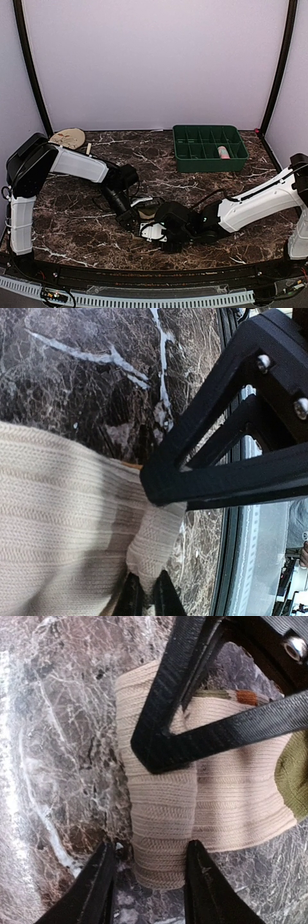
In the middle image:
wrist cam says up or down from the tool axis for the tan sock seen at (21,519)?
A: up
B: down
A
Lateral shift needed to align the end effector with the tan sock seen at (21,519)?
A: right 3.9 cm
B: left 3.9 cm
B
